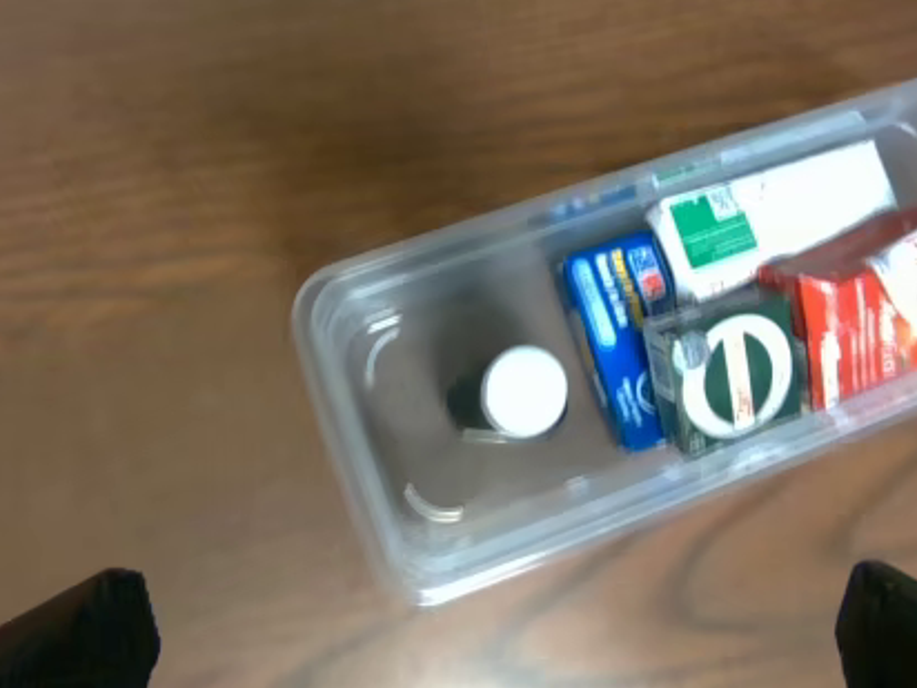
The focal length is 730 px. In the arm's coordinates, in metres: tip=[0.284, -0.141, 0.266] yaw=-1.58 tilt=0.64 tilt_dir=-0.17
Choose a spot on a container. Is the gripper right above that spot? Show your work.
Container: pixel (470, 508)
Where the gripper would land: (409, 506)
Gap right in the picture ≈ 0.031 m
Gap up in the picture ≈ -0.001 m
Picture right, in the arm's axes = (cos(yaw), sin(yaw)) = (cos(-1.58), sin(-1.58)) = (-0.009, -1.000)
Picture up, in the arm's axes = (-sin(yaw), cos(yaw)) = (1.000, -0.009)
Move = gap right · picture right + gap up · picture up = 0.031 · (-0.009, -1.000) + (-0.001) · (1.000, -0.009) = (-0.001, -0.031) m
Goal = tip + move = (0.284, -0.141) + (-0.001, -0.031) = (0.283, -0.172) m
Length of the move = √((-0.001)² + (-0.031)²) = 0.031 m
Lined up (within 0.02 m)? 0.031 ≥ 0.02, so no
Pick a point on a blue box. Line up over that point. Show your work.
Blue box: pixel (619, 290)
Where the gripper would land: (409, 506)
Gap right in the picture ≈ 0.099 m
Gap up in the picture ≈ 0.107 m
Picture right, in the arm's axes = (cos(yaw), sin(yaw)) = (cos(-1.58), sin(-1.58)) = (-0.009, -1.000)
Picture up, in the arm's axes = (-sin(yaw), cos(yaw)) = (1.000, -0.009)
Move = gap right · picture right + gap up · picture up = 0.099 · (-0.009, -1.000) + 0.107 · (1.000, -0.009) = (0.106, -0.100) m
Goal = tip + move = (0.284, -0.141) + (0.106, -0.100) = (0.390, -0.241) m
Length of the move = √(0.106² + (-0.100)²) = 0.146 m
Lined up before moving (within 0.02 m)? 0.146 ≥ 0.02, so no
